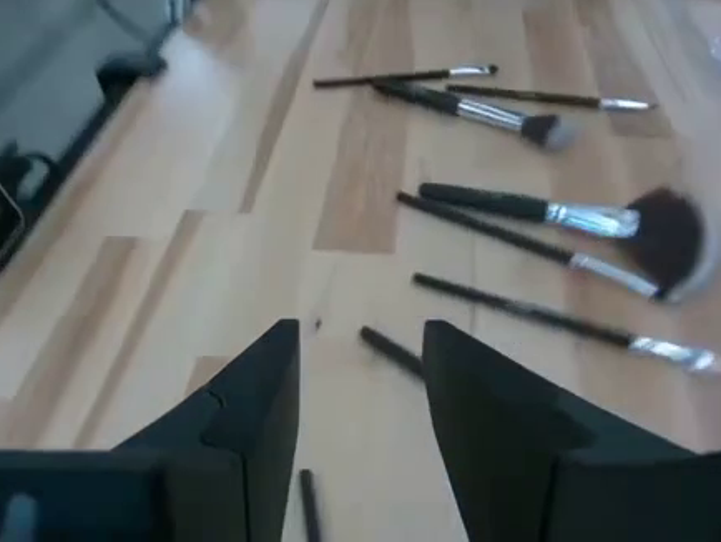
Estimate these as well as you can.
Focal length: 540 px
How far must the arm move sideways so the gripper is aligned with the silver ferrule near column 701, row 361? right 0.164 m
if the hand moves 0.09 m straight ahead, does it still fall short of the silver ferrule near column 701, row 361 yes
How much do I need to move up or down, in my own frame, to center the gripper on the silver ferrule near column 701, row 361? down 0.077 m
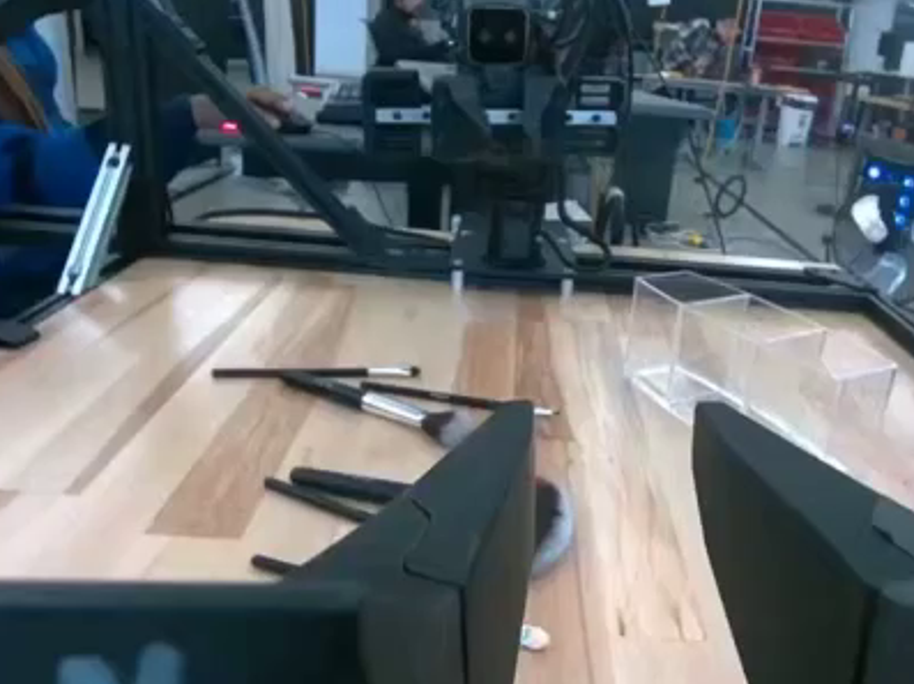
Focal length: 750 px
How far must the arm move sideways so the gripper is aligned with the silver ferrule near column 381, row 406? left 0.115 m
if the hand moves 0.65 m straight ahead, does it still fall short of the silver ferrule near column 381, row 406 no
